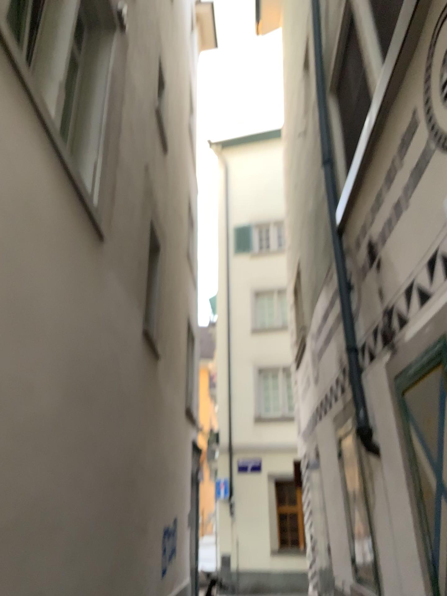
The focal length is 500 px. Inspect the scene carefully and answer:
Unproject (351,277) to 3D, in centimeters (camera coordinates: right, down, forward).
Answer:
(111, -17, 438)

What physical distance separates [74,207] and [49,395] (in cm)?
122

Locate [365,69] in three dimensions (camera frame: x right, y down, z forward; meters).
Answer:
(1.15, -1.84, 4.09)

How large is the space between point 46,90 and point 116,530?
3.26 meters

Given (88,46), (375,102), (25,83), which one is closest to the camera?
(25,83)

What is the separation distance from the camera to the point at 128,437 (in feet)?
14.8

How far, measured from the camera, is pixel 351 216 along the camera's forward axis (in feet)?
14.3

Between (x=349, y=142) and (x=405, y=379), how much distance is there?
228 centimetres

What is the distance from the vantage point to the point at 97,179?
384 centimetres

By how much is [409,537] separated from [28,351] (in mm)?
2699

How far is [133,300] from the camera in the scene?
16.0 feet

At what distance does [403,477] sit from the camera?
340 centimetres

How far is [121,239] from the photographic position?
4480mm

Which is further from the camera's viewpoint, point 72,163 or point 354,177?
point 354,177

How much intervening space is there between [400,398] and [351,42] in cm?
304

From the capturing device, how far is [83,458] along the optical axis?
3.20m

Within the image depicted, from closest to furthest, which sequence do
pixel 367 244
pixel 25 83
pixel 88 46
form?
pixel 25 83
pixel 367 244
pixel 88 46

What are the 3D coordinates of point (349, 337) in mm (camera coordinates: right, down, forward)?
(1102, 364, 4445)

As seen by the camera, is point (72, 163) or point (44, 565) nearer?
point (44, 565)

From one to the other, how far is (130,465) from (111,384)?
1051 millimetres

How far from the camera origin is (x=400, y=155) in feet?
10.4

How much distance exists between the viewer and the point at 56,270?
2.78m

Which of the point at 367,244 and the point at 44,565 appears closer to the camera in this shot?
the point at 44,565
